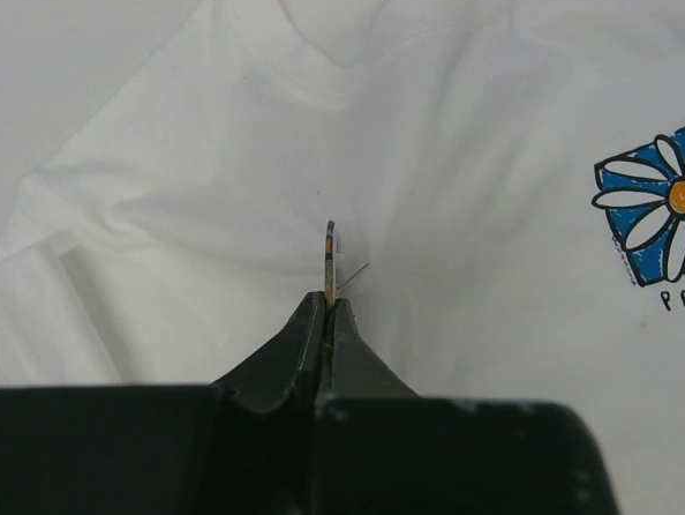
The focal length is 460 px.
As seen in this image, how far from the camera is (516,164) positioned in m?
0.22

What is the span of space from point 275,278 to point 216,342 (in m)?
0.04

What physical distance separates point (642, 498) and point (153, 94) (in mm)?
314

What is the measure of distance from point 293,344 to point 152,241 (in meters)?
0.16

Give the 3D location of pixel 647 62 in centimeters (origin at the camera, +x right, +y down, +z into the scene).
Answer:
(15.2, -9.7, 22.3)

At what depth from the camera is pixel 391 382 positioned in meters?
0.08

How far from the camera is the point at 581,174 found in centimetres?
22.2

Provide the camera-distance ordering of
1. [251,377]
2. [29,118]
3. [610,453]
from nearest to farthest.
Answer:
[251,377] → [610,453] → [29,118]

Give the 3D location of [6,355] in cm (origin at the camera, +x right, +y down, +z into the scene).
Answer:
(-17.1, 5.0, 22.8)

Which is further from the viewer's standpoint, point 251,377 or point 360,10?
point 360,10

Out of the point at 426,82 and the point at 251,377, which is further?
the point at 426,82

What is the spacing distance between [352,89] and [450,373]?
0.15m

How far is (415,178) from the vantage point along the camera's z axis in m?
0.23

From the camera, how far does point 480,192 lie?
0.734ft

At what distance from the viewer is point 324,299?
0.14 metres

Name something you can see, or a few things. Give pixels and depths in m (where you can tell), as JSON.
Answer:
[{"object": "shirt", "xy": [460, 204], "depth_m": 0.223}, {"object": "brooch", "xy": [330, 256]}]

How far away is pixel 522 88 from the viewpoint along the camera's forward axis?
0.741 feet

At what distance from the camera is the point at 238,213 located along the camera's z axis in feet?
0.73
